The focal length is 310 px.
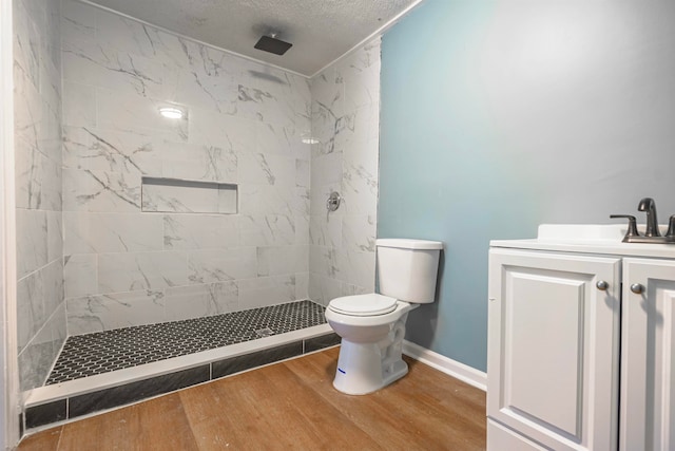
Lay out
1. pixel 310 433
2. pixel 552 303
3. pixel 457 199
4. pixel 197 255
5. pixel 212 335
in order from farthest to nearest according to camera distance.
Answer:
pixel 197 255 → pixel 212 335 → pixel 457 199 → pixel 310 433 → pixel 552 303

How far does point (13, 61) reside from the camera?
1.15 m

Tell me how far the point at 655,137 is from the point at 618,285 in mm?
667

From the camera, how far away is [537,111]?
143cm

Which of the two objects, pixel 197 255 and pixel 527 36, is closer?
pixel 527 36

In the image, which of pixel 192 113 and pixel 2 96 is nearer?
pixel 2 96

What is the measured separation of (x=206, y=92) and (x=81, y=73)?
2.53 feet

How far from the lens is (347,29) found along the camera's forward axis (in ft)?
7.30

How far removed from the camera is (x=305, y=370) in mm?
1800

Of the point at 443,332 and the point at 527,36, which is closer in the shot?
the point at 527,36

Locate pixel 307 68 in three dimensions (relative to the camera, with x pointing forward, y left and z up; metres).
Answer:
(2.82, 0.27, 1.43)

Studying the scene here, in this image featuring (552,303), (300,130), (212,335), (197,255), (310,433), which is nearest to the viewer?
(552,303)

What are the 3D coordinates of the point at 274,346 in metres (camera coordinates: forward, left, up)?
(1.88, 0.38, -0.74)

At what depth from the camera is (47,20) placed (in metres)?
1.67

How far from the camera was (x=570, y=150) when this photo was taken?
1.32 metres

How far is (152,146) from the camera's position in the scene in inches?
89.3

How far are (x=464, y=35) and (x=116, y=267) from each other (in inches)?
104

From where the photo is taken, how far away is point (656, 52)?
1.11 metres

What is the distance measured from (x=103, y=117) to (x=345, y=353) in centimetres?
219

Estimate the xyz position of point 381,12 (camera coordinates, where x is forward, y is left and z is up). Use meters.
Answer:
(2.04, -0.29, 1.40)

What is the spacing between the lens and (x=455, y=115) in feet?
5.76

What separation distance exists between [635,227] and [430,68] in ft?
4.50

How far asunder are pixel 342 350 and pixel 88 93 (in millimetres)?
2294
